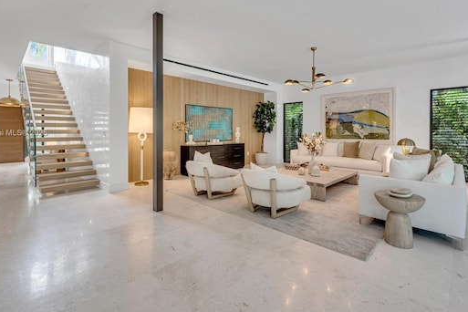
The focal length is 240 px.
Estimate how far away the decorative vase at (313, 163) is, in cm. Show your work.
Opposite edges: (313, 154), (313, 175)
Actual size ≈ 40.4 cm
Size in the image = 175 − 154 = 21 px
Depth = focal length × actual size / size in the image = 240 × 40.4 / 21 = 461.7 cm
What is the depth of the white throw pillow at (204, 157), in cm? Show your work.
Opposite edges: (193, 158), (212, 160)
Actual size ≈ 36.6 cm
Size in the image = √((212 − 193)² + (160 − 158)²) = 19 px
Depth = focal length × actual size / size in the image = 240 × 36.6 / 19 = 462.3 cm
